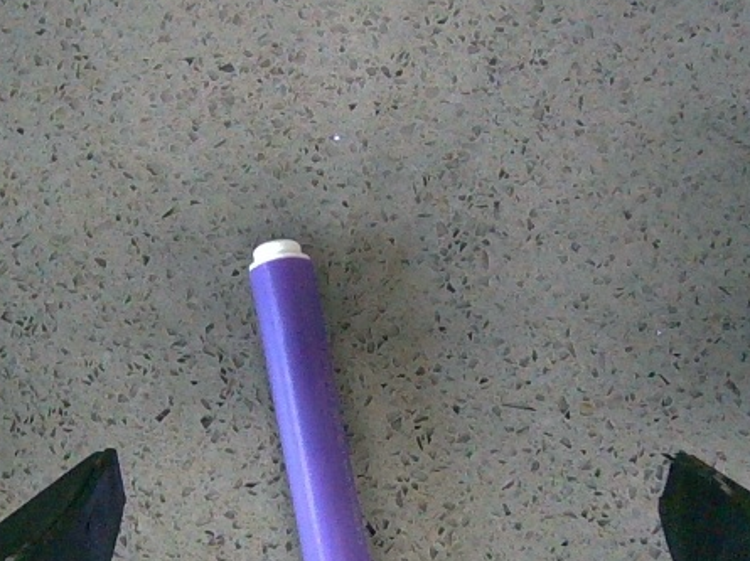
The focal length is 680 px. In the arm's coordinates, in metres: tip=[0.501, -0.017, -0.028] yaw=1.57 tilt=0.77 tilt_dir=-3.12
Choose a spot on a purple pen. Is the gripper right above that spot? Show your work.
Purple pen: pixel (319, 482)
Going straight down, the gripper lands at: (365, 489)
Gap right in the picture ≈ -0.011 m
Gap up in the picture ≈ 0.001 m
Picture right, in the arm's axes = (cos(yaw), sin(yaw)) = (cos(1.57), sin(1.57)) = (0.001, 1.000)
Picture up, in the arm's axes = (-sin(yaw), cos(yaw)) = (-1.000, 0.001)
Move = gap right * picture right + gap up * picture up = -0.011 * (0.001, 1.000) + 0.001 * (-1.000, 0.001) = (-0.001, -0.011) m
Target = tip + move = (0.501, -0.017) + (-0.001, -0.011) = (0.500, -0.028) m
Length of the move = sqrt((-0.001)^2 + (-0.011)^2) = 0.011 m
Lined up (within 0.02 m)? 0.011 < 0.02, so yes
